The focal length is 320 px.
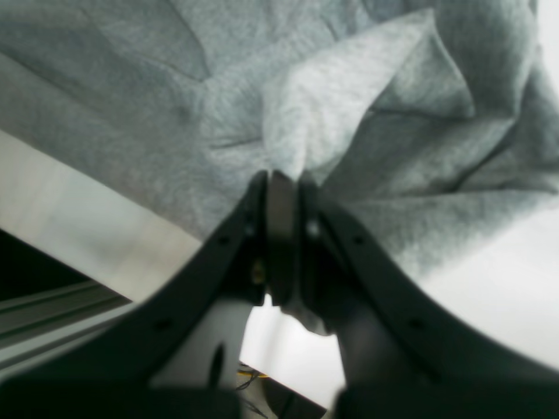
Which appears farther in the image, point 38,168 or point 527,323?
point 38,168

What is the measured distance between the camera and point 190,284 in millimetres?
70

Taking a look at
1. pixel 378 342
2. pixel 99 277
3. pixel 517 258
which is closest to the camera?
pixel 378 342

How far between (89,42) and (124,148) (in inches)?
2.76

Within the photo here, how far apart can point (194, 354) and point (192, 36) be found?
0.581ft

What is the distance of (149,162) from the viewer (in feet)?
0.627

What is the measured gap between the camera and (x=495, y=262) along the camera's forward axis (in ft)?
0.552

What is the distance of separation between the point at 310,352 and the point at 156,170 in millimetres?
144

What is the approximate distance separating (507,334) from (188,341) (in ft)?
0.614

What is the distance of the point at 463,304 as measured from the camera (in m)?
0.174

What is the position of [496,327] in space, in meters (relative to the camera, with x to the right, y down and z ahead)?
(0.121, 0.065, 0.171)

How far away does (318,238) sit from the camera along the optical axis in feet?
0.301

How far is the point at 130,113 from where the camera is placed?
19.7cm

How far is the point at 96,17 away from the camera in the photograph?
19.9 centimetres

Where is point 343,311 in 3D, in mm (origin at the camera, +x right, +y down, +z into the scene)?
(16, 26, 81)

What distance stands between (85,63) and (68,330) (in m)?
0.211

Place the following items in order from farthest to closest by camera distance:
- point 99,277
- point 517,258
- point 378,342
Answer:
point 99,277
point 517,258
point 378,342

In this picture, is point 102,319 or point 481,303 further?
point 102,319

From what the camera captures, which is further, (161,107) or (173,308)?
(161,107)

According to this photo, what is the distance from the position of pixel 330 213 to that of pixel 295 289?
0.026 m

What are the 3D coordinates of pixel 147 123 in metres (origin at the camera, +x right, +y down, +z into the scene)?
(-0.079, -0.051, 0.194)

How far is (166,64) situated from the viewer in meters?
0.185

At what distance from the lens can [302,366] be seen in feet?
0.654
